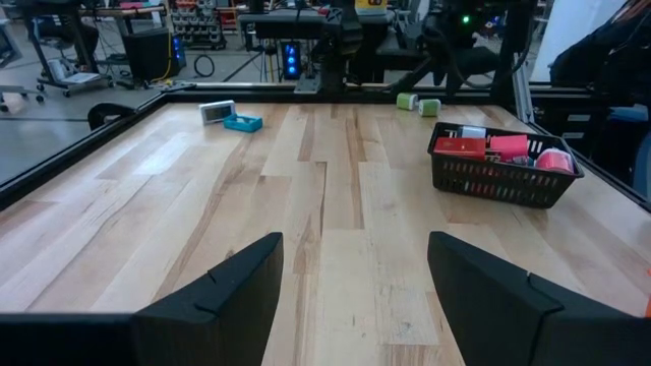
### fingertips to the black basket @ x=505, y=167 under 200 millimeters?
No.

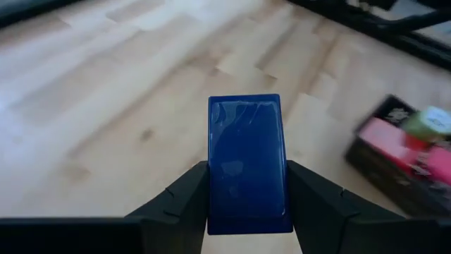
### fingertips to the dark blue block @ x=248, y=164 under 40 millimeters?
Yes.

